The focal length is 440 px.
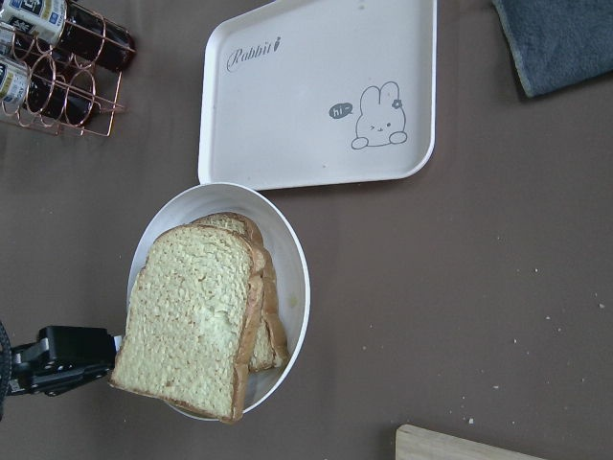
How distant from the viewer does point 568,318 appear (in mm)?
332

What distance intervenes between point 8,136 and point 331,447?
945mm

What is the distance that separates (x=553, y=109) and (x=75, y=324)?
733 millimetres

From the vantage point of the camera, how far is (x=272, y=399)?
476mm

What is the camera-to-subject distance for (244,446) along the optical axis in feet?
1.60

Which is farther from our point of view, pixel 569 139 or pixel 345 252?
pixel 345 252

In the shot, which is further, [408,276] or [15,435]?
[15,435]

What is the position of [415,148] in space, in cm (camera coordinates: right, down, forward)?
(10.0, -7.5, 41.3)

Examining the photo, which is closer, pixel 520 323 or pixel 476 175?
pixel 520 323

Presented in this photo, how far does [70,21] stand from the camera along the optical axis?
614mm

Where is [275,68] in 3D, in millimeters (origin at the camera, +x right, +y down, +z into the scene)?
(-38, -189, 523)

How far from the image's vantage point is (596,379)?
31.8cm

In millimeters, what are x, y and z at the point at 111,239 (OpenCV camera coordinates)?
(-306, 16, 691)

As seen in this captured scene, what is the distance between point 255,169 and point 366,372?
10.25 inches

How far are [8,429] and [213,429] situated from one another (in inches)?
22.17

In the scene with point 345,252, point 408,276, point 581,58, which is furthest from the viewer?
point 345,252

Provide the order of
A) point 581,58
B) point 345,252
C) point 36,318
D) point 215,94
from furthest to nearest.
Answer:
point 36,318, point 215,94, point 345,252, point 581,58

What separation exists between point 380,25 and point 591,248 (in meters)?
0.28

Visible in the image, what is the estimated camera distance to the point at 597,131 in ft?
1.09

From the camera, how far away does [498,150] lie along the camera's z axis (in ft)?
1.22

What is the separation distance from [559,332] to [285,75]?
14.92 inches

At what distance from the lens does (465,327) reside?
14.73 inches

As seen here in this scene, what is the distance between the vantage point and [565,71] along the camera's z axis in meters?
0.34
